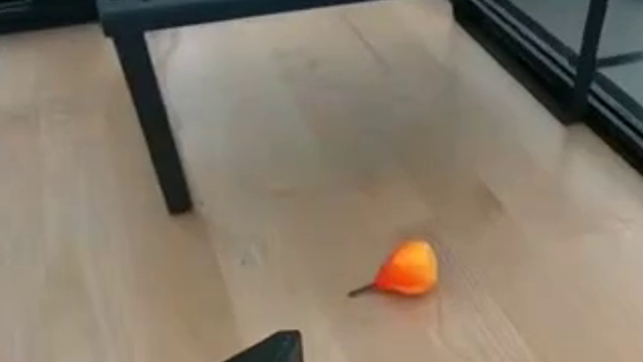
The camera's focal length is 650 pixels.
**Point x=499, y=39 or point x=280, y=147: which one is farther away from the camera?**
point x=499, y=39

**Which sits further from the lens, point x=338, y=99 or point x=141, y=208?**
point x=338, y=99

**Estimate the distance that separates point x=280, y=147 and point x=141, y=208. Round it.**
about 11 centimeters

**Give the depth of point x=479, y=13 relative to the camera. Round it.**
about 64 centimeters

